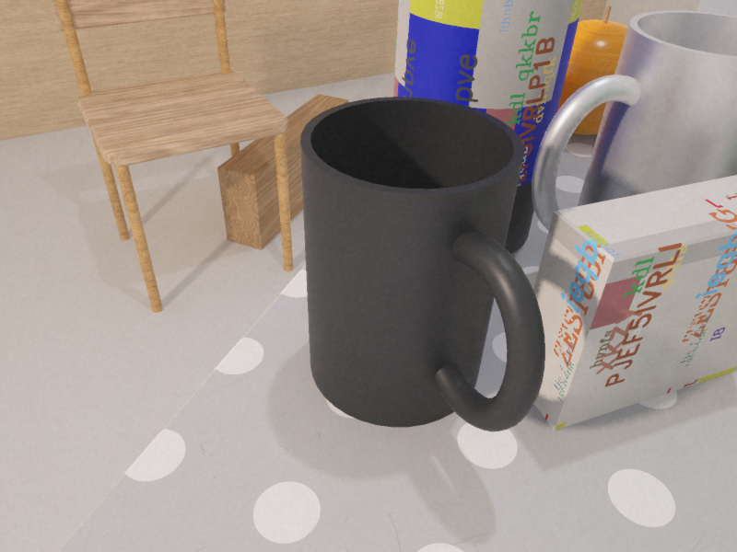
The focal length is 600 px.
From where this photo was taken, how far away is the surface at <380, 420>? Around 21 centimetres
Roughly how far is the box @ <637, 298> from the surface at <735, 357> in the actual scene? Around 8 centimetres
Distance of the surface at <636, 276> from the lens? Around 17 centimetres
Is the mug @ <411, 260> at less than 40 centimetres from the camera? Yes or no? Yes
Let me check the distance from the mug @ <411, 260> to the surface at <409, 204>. Around 2 centimetres
